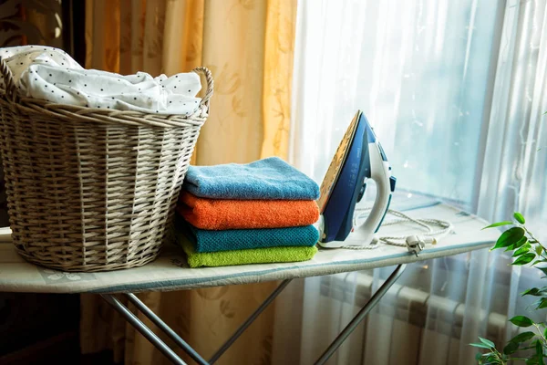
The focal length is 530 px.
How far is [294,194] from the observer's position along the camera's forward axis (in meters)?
0.85

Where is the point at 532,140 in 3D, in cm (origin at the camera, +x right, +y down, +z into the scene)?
(52, -9, 107)

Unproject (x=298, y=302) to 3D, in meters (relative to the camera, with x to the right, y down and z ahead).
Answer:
(0.07, 0.33, 1.48)

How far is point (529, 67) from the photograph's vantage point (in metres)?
1.07

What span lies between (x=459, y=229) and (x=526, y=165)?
0.19 m

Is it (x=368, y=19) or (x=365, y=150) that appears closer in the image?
(x=365, y=150)

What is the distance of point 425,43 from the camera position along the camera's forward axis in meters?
1.23

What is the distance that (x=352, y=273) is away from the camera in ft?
4.42

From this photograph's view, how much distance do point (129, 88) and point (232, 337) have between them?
651mm

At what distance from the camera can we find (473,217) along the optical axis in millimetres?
1157

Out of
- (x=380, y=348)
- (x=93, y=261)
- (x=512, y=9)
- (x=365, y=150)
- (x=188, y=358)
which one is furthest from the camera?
(x=188, y=358)

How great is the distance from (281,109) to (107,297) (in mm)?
784

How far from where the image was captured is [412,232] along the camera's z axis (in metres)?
1.07

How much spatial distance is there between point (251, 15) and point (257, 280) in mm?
800

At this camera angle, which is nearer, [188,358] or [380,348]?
[380,348]

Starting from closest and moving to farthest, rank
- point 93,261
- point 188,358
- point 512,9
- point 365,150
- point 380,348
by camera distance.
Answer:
point 93,261 < point 365,150 < point 512,9 < point 380,348 < point 188,358

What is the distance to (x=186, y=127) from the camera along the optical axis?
0.76 meters

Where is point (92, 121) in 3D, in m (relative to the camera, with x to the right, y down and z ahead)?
(-0.23, -0.08, 0.67)

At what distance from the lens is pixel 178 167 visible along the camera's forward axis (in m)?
0.79

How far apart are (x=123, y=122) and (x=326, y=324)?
3.00ft

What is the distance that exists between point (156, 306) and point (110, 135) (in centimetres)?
99

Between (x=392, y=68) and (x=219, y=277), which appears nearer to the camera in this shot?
(x=219, y=277)

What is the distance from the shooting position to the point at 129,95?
70cm
